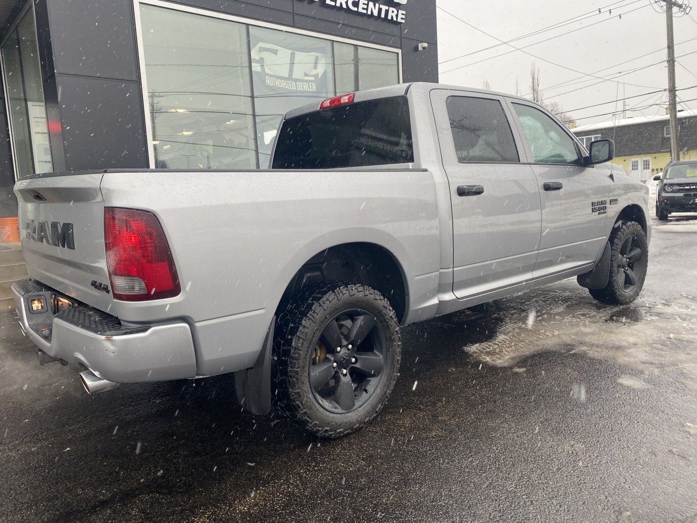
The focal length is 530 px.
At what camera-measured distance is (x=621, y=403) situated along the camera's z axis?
120 inches

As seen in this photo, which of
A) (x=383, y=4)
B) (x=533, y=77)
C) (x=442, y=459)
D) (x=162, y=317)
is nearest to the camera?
(x=162, y=317)

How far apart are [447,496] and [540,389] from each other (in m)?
1.36

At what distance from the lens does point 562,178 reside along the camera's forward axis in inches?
164

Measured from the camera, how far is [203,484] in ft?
7.78

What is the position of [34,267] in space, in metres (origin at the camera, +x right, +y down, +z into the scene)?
(-1.84, 0.04, 3.10)

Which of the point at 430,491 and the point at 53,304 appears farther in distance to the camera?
the point at 53,304

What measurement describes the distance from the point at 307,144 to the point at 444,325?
6.85 feet

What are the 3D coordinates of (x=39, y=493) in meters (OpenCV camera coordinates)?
(-1.37, 1.02, 2.34)

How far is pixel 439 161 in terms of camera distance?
3.26m

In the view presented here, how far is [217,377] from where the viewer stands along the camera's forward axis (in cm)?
379

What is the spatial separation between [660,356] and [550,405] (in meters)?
1.29

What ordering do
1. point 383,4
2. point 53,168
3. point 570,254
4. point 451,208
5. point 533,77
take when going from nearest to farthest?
point 451,208
point 570,254
point 53,168
point 383,4
point 533,77

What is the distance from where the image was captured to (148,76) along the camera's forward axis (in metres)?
8.23

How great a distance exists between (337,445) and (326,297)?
768 mm

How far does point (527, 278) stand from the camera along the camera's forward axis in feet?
13.0

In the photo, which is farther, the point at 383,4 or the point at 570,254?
the point at 383,4

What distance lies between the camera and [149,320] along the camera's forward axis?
2.12 metres

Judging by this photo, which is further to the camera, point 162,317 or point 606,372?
point 606,372

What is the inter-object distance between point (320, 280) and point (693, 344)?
9.95 ft

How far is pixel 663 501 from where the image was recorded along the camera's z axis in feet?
7.00

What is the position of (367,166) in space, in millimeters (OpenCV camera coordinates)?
(130, -647, 3592)

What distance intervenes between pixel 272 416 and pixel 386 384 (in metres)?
0.71
